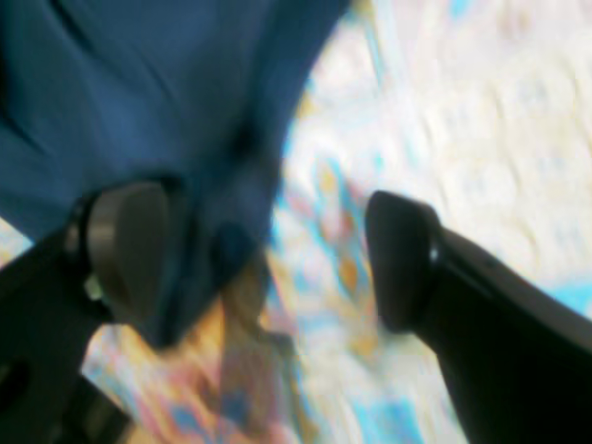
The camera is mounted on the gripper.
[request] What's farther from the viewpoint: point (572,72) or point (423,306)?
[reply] point (572,72)
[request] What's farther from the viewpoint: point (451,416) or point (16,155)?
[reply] point (16,155)
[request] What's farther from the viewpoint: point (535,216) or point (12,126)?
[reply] point (12,126)
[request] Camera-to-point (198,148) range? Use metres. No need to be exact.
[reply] 0.17 m
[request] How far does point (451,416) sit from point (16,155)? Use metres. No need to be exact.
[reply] 0.28 m
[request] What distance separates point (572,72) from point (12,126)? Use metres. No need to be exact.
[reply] 0.29 m
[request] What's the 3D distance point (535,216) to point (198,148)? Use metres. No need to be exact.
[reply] 0.16 m
